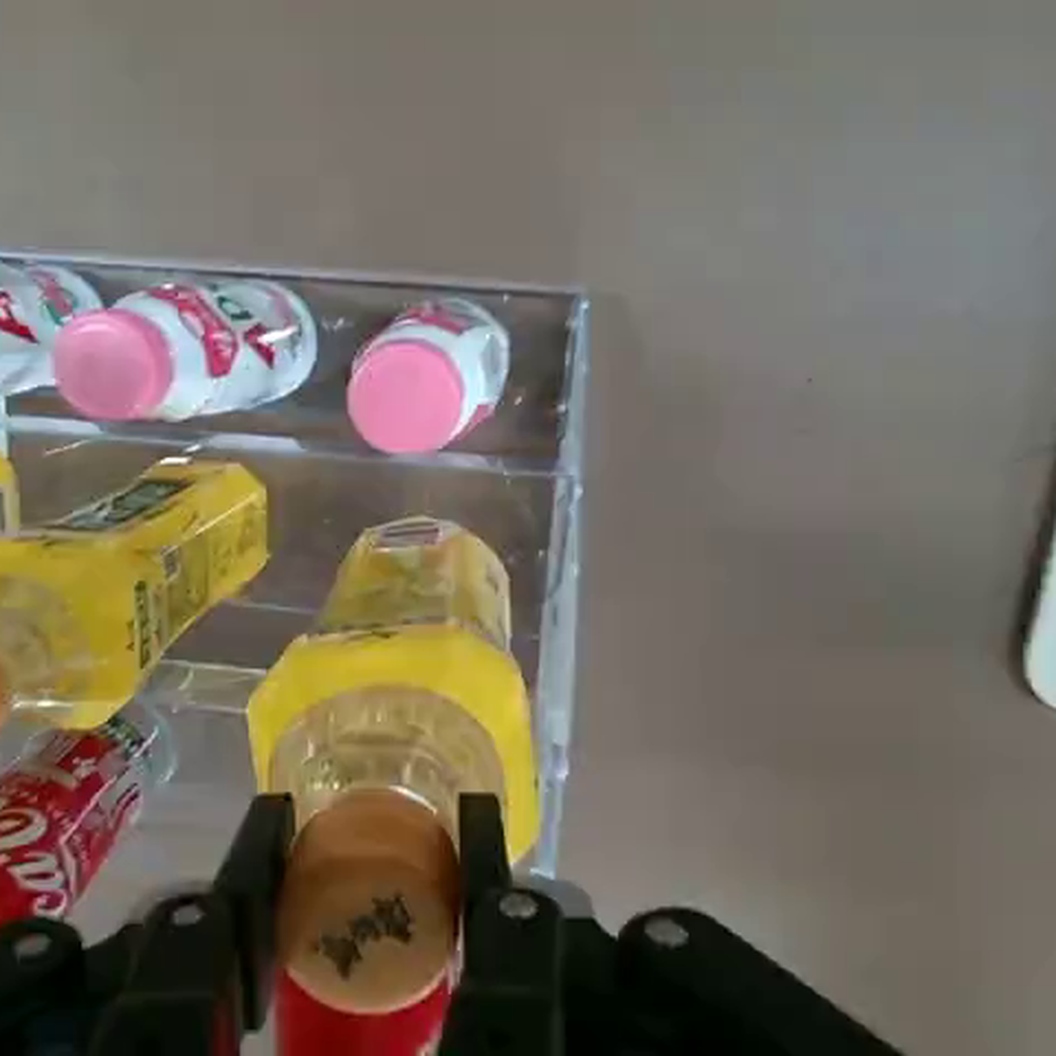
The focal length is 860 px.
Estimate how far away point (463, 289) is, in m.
0.470
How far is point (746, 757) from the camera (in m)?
0.524
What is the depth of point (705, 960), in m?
0.096
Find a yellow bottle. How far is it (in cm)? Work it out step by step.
Location: (60, 614)
Endpoints: (32, 531), (115, 711)
Span in the image = √((115 - 32)² + (711 - 531)²) = 198 px
Physical span ≈ 6.3 cm
Depth = focal length × physical span / span in the image = 860 × 6.3 / 198 = 27.4 cm
